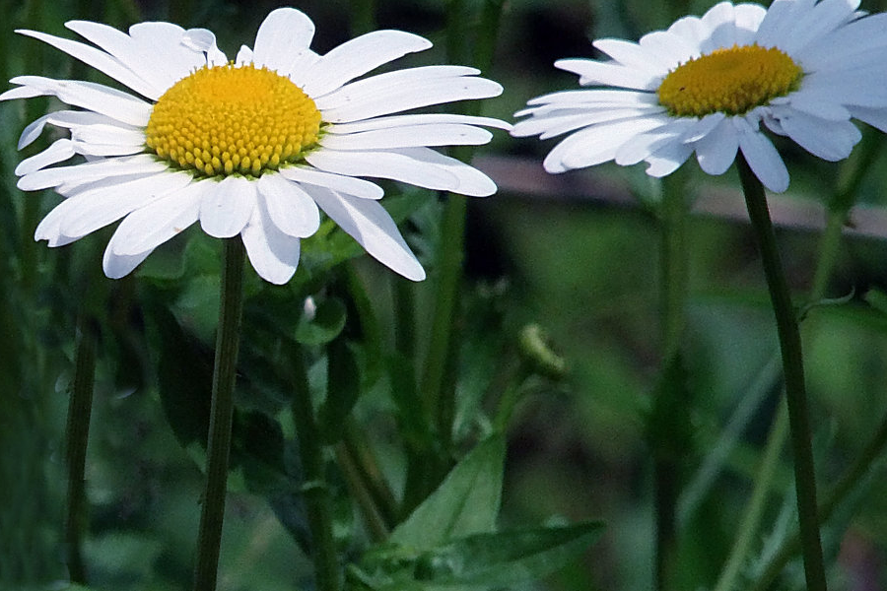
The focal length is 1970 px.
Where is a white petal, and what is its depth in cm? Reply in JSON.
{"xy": [405, 93], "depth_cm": 20.5}
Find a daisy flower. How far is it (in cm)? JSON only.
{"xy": [245, 142], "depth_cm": 19.2}
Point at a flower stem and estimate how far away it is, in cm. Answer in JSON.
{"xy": [219, 415], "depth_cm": 18.3}
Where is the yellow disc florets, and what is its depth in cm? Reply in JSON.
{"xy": [232, 121], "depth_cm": 19.1}
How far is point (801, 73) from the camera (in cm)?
21.9
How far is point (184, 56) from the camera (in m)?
0.22
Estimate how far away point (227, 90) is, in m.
0.20
